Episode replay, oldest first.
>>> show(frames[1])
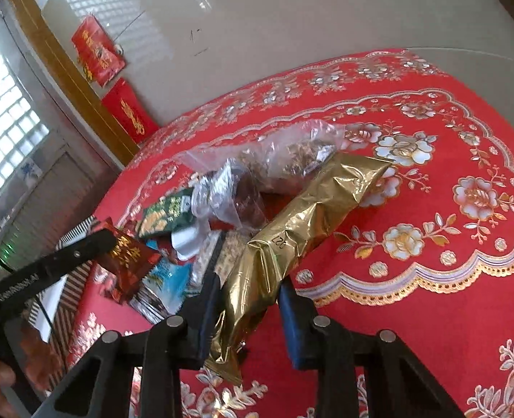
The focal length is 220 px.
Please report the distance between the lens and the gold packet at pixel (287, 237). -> The gold packet at pixel (287, 237) lies at roughly 112 millimetres from the camera.
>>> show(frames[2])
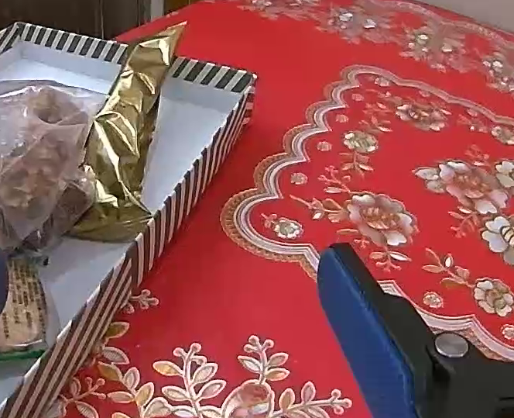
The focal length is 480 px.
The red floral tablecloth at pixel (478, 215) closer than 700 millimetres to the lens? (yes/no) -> yes
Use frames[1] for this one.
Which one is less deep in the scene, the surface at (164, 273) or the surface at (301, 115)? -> In the depth comparison of the surface at (164, 273) and the surface at (301, 115), the closer one is the surface at (164, 273).
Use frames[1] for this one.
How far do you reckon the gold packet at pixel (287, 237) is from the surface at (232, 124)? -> The segment joining the gold packet at pixel (287, 237) and the surface at (232, 124) has a length of 338 millimetres.
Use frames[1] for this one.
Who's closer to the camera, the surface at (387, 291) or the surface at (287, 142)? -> Looking at the surface at (387, 291) and the surface at (287, 142), what sits nearer the lens is the surface at (387, 291).
